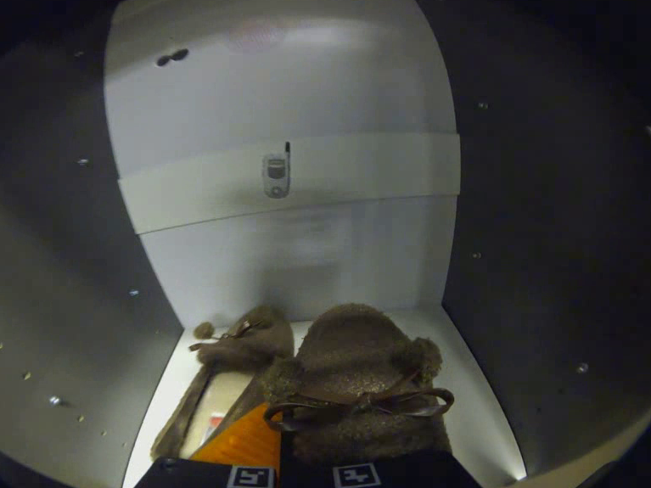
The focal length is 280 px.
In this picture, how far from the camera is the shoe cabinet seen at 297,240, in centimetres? 28.4cm
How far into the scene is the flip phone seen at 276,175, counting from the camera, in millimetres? 250mm
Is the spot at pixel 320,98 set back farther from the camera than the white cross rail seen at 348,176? no
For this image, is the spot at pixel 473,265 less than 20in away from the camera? yes
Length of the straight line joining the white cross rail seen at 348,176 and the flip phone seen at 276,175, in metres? 0.067m
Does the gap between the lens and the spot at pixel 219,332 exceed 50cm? no
